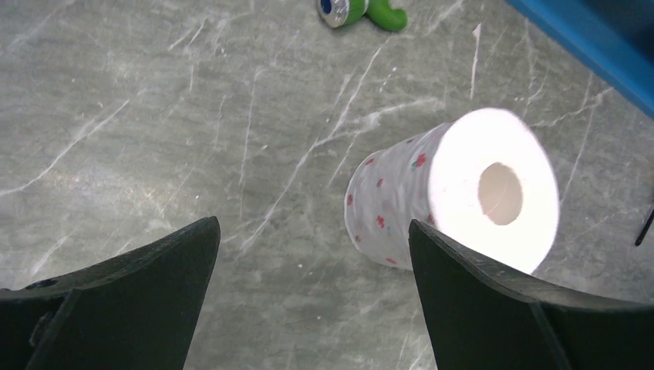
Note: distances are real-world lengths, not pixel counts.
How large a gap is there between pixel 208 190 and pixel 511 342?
8.64 inches

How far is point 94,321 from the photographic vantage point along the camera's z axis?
0.226ft

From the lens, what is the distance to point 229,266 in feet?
0.804

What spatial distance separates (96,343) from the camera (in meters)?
0.070

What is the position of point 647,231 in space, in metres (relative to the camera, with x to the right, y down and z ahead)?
(0.456, 0.063, 0.468)

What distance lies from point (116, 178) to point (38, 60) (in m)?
0.090

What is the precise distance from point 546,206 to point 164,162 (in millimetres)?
263

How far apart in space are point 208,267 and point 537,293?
11.6 centimetres

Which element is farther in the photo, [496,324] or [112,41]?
[112,41]

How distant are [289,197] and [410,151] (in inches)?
4.12

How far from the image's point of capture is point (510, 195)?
0.212 metres

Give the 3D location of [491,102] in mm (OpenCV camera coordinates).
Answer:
(189, -97, 377)

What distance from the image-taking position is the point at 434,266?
11.7cm

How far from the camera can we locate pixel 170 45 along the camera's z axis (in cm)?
24.8

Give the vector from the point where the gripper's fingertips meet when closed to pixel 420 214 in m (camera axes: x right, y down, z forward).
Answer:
(0.061, -0.001, 0.043)

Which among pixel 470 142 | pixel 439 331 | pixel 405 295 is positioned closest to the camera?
pixel 439 331

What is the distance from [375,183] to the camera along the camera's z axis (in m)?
0.242

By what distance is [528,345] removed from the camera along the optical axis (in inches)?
2.50

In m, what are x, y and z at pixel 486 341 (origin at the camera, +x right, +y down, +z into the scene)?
(0.039, 0.037, 0.080)

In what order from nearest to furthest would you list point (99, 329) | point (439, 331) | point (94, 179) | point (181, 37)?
point (99, 329)
point (439, 331)
point (94, 179)
point (181, 37)

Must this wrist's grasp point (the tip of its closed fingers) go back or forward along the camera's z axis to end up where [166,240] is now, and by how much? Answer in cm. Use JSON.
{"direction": "back", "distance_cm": 3.9}

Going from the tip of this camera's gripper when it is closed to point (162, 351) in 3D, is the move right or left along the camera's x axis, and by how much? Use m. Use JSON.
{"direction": "left", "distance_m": 0.043}

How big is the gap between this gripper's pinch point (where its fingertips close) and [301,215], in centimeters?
12.3

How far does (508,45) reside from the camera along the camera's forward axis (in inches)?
15.86

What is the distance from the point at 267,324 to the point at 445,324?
17.7 cm

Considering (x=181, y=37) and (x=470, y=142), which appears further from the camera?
(x=181, y=37)
